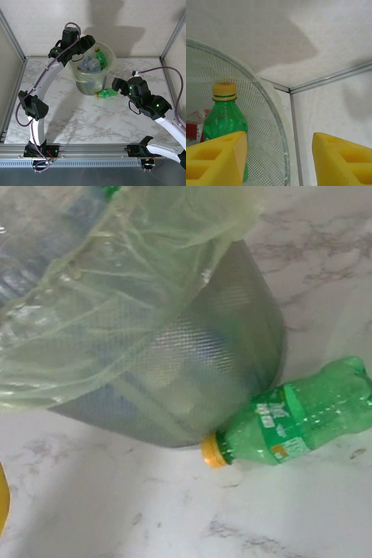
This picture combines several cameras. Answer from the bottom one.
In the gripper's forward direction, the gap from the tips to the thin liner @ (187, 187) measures 15.7 centimeters.
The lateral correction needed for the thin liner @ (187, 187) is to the left.
